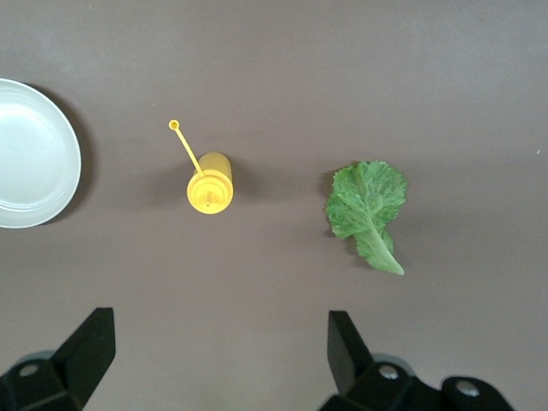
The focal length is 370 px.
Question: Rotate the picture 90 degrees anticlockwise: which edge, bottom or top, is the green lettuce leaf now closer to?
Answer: top

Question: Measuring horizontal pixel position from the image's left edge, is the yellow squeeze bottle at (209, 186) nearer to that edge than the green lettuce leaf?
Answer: yes

